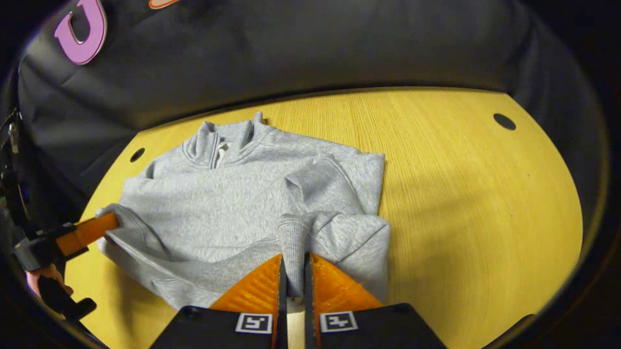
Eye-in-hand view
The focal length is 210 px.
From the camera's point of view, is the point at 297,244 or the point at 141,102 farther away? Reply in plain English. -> The point at 141,102 is the farther one.
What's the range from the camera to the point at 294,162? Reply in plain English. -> It's about 263 mm away.
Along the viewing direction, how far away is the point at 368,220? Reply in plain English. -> Close to 162 mm.
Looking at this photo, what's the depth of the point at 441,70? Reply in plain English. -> 309 mm from the camera.
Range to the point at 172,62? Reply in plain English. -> Approximately 304 mm.
